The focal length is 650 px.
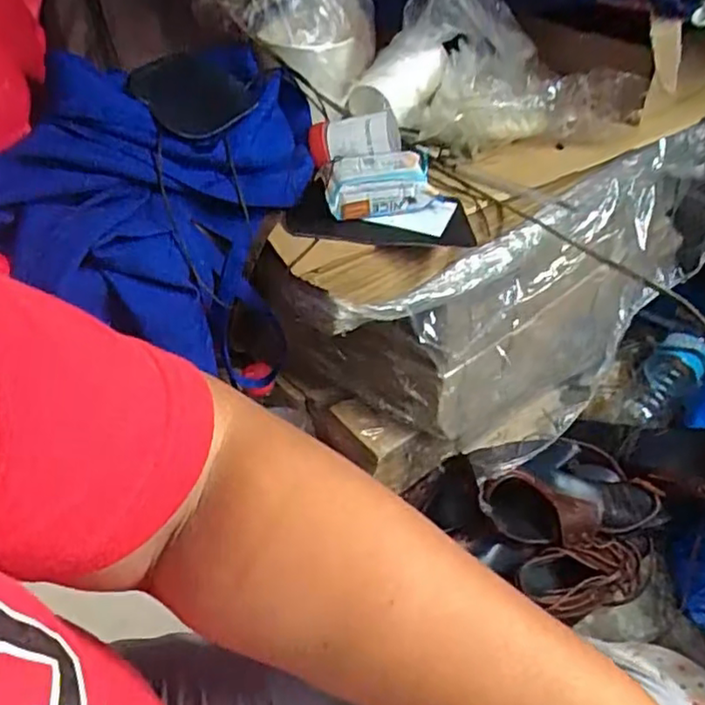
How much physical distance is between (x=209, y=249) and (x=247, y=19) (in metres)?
0.195

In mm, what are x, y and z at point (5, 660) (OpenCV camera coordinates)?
(-81, 72, 151)

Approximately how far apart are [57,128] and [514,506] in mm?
578

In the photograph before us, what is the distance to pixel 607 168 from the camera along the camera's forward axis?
1.942 feet

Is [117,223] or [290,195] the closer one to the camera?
[117,223]

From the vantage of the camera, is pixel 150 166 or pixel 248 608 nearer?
pixel 248 608

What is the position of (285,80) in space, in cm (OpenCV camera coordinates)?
(-5.7, -23.0, 55.1)

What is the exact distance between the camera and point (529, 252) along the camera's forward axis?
1.829 ft

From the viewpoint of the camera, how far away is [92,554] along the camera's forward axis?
21.5 centimetres

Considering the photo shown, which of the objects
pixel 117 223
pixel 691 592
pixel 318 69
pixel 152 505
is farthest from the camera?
pixel 691 592

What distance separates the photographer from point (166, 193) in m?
0.490

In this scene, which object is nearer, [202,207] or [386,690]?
[386,690]

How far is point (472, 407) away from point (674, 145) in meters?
0.323

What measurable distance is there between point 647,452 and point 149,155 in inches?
26.66

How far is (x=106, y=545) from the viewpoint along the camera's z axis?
21.5 centimetres

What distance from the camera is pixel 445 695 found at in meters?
0.225

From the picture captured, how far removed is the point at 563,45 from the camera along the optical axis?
0.572 metres

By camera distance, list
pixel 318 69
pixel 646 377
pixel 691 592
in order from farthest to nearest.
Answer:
pixel 646 377, pixel 691 592, pixel 318 69

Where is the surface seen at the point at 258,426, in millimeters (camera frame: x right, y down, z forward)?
(-37, 29, 256)

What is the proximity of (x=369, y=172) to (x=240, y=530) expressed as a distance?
1.129ft

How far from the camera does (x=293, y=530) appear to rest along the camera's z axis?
22.6 centimetres

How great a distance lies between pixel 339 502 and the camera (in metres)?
0.236

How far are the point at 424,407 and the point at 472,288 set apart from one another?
0.150 meters
